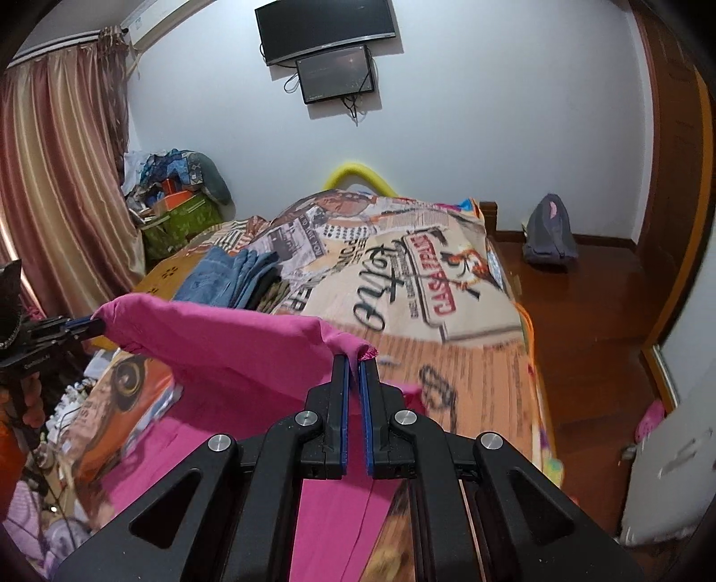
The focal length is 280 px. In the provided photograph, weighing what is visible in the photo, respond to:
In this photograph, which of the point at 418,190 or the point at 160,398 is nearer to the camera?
the point at 160,398

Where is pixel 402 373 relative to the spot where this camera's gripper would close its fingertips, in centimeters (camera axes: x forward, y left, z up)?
(23.8, -7.1, -6.9)

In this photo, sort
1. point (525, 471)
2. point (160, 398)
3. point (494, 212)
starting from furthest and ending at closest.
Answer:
point (494, 212) > point (160, 398) > point (525, 471)

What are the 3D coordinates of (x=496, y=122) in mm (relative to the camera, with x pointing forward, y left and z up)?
(1127, -792, 944)

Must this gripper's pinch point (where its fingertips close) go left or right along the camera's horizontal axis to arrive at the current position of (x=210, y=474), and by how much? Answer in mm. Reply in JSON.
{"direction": "left", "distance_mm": 33}

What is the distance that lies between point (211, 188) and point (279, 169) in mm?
492

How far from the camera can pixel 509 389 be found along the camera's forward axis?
1.032 feet

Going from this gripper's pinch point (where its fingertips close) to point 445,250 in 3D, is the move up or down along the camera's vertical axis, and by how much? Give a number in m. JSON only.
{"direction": "up", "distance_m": 0.132}

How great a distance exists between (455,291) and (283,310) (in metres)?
0.297

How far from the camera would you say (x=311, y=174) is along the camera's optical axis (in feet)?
5.107

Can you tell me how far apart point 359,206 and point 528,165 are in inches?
46.93

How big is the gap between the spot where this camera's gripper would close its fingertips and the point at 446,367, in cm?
27.9

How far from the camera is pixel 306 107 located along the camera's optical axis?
4.236ft

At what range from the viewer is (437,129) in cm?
124.2

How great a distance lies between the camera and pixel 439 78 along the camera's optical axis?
105.0 cm

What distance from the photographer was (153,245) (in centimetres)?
154.3

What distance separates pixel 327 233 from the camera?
0.735m

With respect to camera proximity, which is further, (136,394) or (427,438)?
(136,394)

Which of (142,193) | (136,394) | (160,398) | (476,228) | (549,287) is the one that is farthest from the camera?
(142,193)

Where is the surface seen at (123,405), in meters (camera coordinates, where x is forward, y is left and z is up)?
(0.351, 0.416, -0.200)

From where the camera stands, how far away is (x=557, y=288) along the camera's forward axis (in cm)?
113.1

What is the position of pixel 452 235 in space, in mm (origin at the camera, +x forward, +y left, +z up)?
(583, -230, 139)

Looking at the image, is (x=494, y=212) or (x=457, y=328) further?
(x=494, y=212)

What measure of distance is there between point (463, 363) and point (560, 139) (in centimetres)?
160.1

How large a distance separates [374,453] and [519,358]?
38.2cm

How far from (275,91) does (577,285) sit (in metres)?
2.006

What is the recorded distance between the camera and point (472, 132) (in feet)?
3.943
